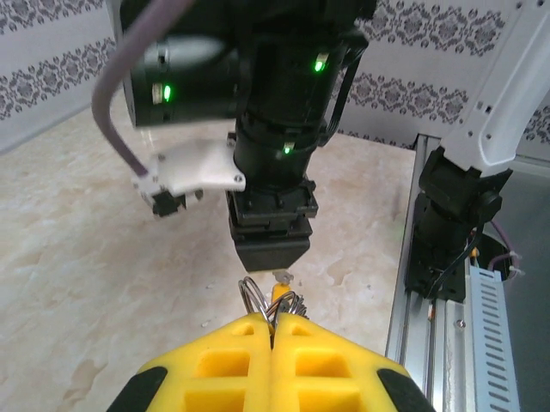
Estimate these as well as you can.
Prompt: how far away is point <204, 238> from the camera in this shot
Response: 47.9 centimeters

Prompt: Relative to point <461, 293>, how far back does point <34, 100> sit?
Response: 26.7 centimeters

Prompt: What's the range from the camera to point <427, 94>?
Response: 66.0 centimeters

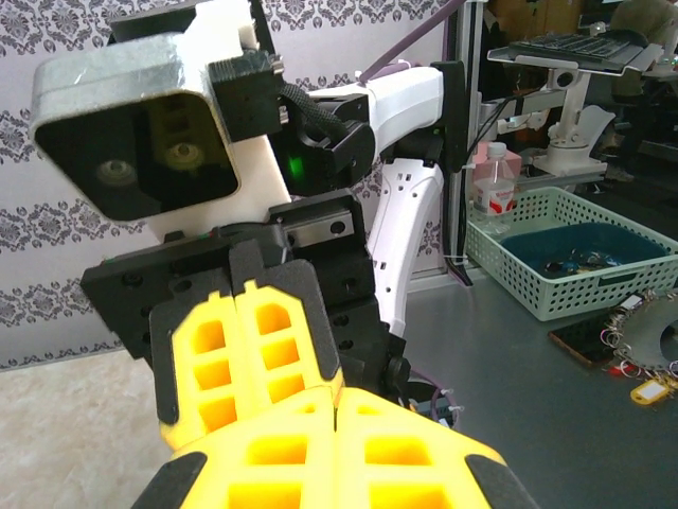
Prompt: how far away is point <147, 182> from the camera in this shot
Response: 11.6 centimeters

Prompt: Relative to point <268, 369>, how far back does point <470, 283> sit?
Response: 64.0 centimeters

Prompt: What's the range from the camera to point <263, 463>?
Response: 7.5 centimeters

